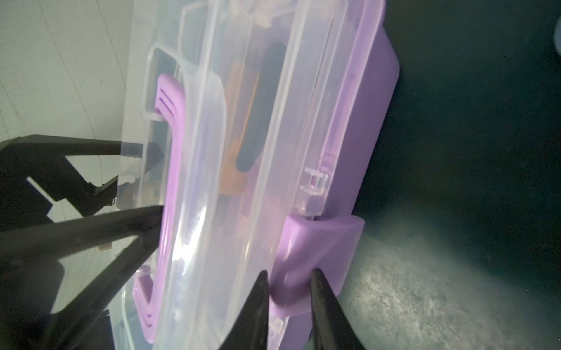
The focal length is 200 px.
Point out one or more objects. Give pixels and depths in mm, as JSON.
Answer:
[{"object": "purple latch", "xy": [316, 242], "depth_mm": 96}]

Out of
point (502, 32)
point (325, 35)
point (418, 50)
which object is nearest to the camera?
point (325, 35)

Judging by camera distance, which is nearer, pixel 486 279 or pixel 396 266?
pixel 486 279

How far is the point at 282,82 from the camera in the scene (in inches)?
3.22

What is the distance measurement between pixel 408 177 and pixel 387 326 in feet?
0.328

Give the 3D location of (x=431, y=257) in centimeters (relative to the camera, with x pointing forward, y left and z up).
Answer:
(12.4, -9.5, -5.0)

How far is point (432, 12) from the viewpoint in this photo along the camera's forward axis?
0.130 metres

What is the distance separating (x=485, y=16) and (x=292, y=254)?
0.166 m

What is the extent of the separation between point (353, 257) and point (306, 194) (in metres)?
0.089

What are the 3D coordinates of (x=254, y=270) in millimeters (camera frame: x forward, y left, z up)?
(109, 15, -50)

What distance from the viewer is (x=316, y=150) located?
0.098 m

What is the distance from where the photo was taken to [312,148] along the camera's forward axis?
0.097 m

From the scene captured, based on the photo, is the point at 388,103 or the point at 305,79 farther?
the point at 388,103

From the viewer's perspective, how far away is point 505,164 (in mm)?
105

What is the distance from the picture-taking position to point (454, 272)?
117 millimetres

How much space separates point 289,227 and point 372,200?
8.6 cm

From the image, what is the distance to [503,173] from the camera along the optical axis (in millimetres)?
105

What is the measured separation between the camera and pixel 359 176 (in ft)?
0.456
